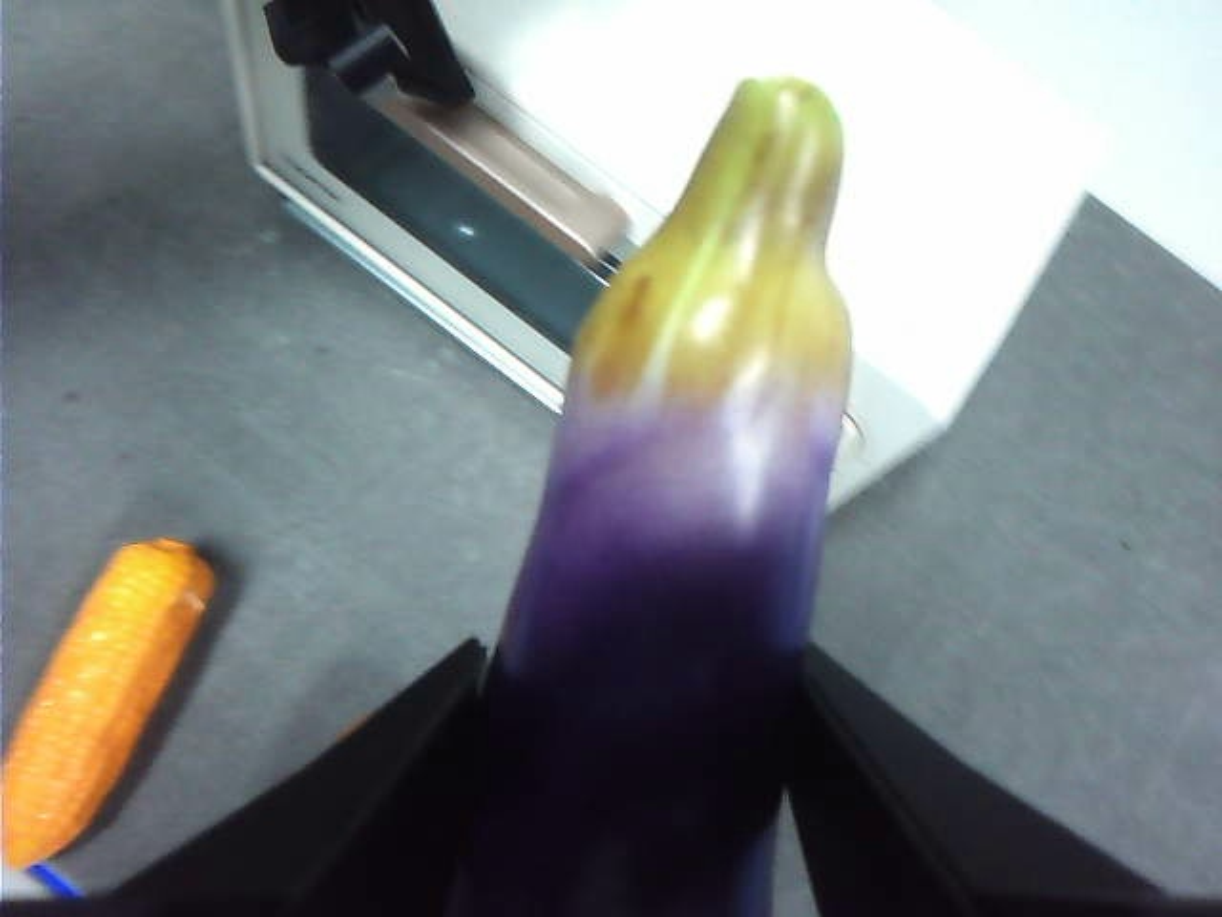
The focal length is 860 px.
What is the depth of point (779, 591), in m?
0.094
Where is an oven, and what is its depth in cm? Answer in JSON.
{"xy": [896, 211], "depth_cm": 34.9}
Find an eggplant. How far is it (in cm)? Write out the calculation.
Pixel: (678, 574)
Opposite edges: (544, 485), (820, 527)
Apparent size = √((820 − 544)² + (527 − 485)²) = 279 px
Actual size ≈ 3.2 cm
Distance = focal length × actual size ÷ apparent size = 860 × 3.2 ÷ 279 = 9.9 cm
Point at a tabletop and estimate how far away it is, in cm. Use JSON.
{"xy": [230, 384], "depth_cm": 45.8}
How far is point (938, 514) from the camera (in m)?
0.542
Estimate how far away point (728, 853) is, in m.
0.092
